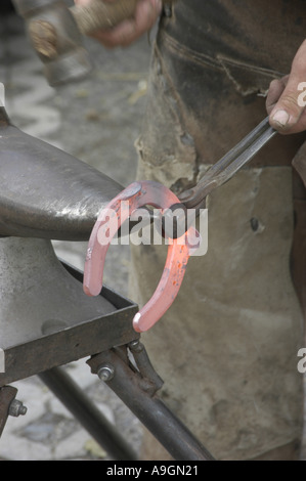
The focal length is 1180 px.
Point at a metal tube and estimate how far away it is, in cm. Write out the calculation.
Position in the image: (154, 412)
Opposite edges: (99, 354), (198, 460)
Apparent size = √((198 − 99)² + (460 − 354)²) = 145 px
Physical size ≈ 15.4 cm
Depth = focal length × physical size ÷ apparent size = 1180 × 15.4 ÷ 145 = 125.3 cm
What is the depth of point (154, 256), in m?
1.542
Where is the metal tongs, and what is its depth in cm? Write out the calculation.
Position in the image: (228, 165)
Opposite edges: (184, 205), (270, 126)
Apparent size = √((270 − 184)² + (205 − 126)²) = 117 px
Physical size ≈ 11.9 cm
Depth = focal length × physical size ÷ apparent size = 1180 × 11.9 ÷ 117 = 120.0 cm
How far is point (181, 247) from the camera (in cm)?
115.0
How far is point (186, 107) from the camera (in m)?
1.473
